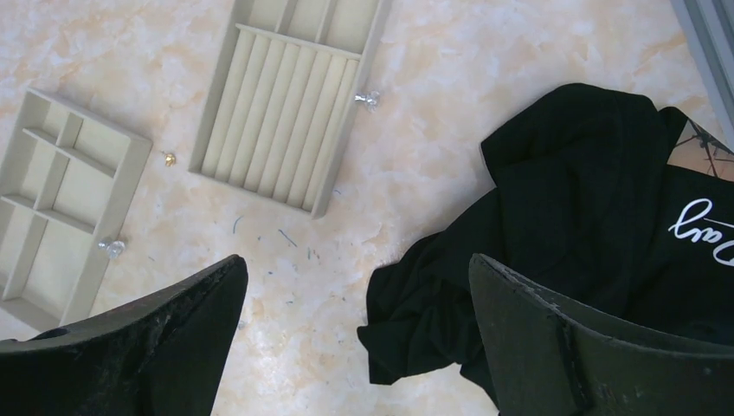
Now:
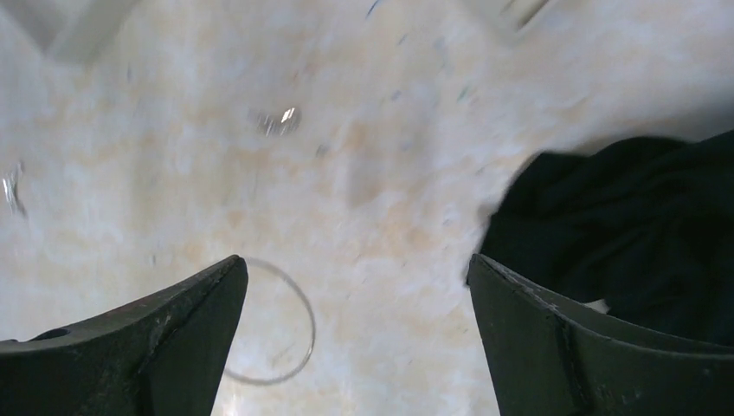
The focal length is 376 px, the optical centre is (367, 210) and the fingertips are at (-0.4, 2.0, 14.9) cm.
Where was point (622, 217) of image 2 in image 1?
[420, 302]
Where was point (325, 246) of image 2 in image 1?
[269, 392]
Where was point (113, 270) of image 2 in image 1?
out of view
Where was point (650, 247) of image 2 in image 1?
[442, 316]
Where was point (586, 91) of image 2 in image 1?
[381, 221]
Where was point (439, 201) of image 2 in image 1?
[328, 329]
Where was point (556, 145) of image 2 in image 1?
[381, 261]
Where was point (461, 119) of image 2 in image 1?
[316, 270]
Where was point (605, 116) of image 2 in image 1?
[401, 231]
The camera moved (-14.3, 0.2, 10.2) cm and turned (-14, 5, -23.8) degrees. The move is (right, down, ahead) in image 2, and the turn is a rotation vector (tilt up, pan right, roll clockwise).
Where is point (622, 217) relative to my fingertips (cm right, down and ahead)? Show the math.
Match in image 1: (420, 302)
Lens distortion: small
Without the rotation = (420, 302) rotated by (14, -5, 23.8) degrees = (365, 217)
Disparity in x = 365 − 622 = -257 px
Pixels from centre = 365 − 367 = -2 px
Depth = (focal length × move right − pixels from centre × move ahead) ÷ disparity = (376 × (-14.3) − (-2) × 10.2) ÷ (-257) = (-5376.8 − (-20.4)) ÷ (-257) = -5356.4 ÷ (-257) = 20.8 cm
Right of the camera ≈ 14.3 cm
Down from the camera ≈ 0.4 cm
From the fingertips = (right, down, depth) − fingertips = (14.3, 0.4, 20.8) − (-0.4, 2.0, 14.9) = (14.7, -1.6, 5.9) cm
Between the fingers? no
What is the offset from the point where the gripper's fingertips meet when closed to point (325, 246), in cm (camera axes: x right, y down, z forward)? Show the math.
Match in image 1: (269, 392)
Lens distortion: small
Without the rotation = (269, 392) rotated by (14, -5, 23.8) degrees = (197, 237)
Disparity in x = 197 − 325 = -128 px
Pixels from centre = 197 − 367 = -170 px
Depth = (focal length × move right − pixels from centre × move ahead) ÷ disparity = (376 × (-14.3) − (-170) × 10.2) ÷ (-128) = (-5376.8 − (-1734)) ÷ (-128) = -3642.8 ÷ (-128) = 28.5 cm
Right of the camera = (x − centre x) × depth ÷ focal length = (325 − 367) × 28.5 ÷ 376 = -3.2 cm
Down from the camera = (y − centre y) × depth ÷ focal length = (246 − 210) × 28.5 ÷ 376 = 2.7 cm
From the fingertips = (right, down, depth) − fingertips = (-3.2, 2.7, 28.5) − (-0.4, 2.0, 14.9) = (-2.8, 0.7, 13.6) cm
Between the fingers? no
